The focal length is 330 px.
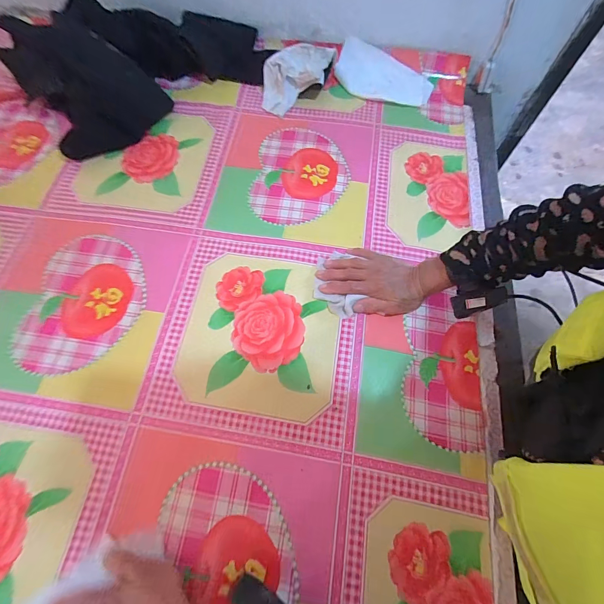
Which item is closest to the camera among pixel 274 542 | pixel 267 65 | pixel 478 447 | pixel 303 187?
pixel 274 542

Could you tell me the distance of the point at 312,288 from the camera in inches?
21.06

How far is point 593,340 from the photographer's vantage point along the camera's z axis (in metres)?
0.258

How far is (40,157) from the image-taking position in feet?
2.200

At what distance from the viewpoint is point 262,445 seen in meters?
0.441

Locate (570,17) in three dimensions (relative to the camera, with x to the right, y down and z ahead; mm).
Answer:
(503, -533, 625)

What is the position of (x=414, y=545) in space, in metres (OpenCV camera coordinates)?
(0.135, 0.292, 0.399)

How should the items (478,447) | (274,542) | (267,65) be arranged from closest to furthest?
(274,542)
(478,447)
(267,65)

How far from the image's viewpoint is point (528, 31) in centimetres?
64.5

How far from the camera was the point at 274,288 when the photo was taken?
536 mm

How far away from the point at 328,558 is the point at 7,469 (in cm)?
41.7

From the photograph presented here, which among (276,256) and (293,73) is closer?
(276,256)

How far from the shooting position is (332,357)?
0.490 metres

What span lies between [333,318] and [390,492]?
24.2 cm

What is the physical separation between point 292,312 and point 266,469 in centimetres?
22.1

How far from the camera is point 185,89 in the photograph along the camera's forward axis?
2.395 ft

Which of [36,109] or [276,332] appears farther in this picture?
[36,109]

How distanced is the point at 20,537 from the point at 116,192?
0.535 m

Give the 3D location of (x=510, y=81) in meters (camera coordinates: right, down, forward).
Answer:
(0.457, -0.482, 0.730)

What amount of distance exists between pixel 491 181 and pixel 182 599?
850 mm

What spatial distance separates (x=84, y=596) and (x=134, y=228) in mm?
506

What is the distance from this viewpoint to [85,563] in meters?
0.383

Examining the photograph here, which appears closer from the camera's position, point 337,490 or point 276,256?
point 337,490
